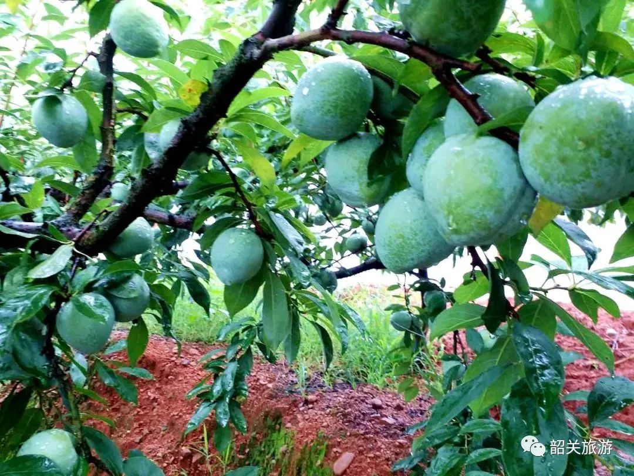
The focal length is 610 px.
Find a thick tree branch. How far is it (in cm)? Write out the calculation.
Location: (106, 139)
Edge pixels: (80, 219), (109, 34)
Size in the image = √((109 − 80)² + (219 − 34)²) = 187 px
Actual size ≈ 15.9 cm
Depth = focal length × actual size / size in the image = 610 × 15.9 / 187 = 51.9 cm
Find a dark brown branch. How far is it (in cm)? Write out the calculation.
Location: (411, 52)
Edge pixels: (269, 40), (518, 135)
Size in the image = √((518 − 269)² + (135 − 40)²) = 267 px
Actual size ≈ 12.2 cm
Depth = focal length × actual size / size in the image = 610 × 12.2 / 267 = 27.9 cm
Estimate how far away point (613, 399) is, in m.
0.45
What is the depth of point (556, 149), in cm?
24.5
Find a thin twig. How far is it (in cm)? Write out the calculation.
Location: (240, 194)
Edge pixels: (213, 148), (265, 237)
Size in the image = √((265 − 213)² + (237 − 148)²) = 103 px
Actual size ≈ 8.1 cm
Depth = focal length × actual size / size in the image = 610 × 8.1 / 103 = 48.0 cm
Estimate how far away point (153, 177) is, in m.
0.42
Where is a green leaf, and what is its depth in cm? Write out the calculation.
Location: (539, 364)
Edge pixels: (522, 324), (554, 404)
Size in the image = √((554 − 522)² + (404 − 324)²) = 86 px
Actual size ≈ 4.6 cm
Depth = focal length × actual size / size in the image = 610 × 4.6 / 86 = 32.6 cm
